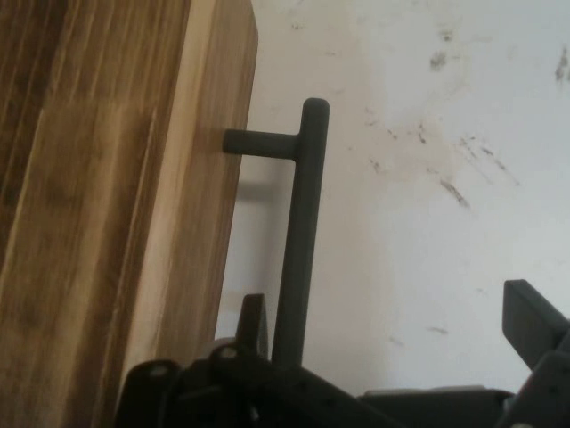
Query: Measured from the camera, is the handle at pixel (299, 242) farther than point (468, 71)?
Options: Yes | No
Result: No
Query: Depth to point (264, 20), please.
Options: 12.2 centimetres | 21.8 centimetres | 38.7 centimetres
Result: 38.7 centimetres
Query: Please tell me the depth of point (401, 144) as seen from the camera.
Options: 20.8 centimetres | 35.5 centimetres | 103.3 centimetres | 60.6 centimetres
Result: 35.5 centimetres
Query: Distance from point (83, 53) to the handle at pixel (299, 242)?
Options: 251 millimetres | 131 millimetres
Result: 131 millimetres
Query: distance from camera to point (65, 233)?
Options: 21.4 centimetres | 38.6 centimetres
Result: 21.4 centimetres
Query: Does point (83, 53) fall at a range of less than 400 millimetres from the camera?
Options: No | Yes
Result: Yes
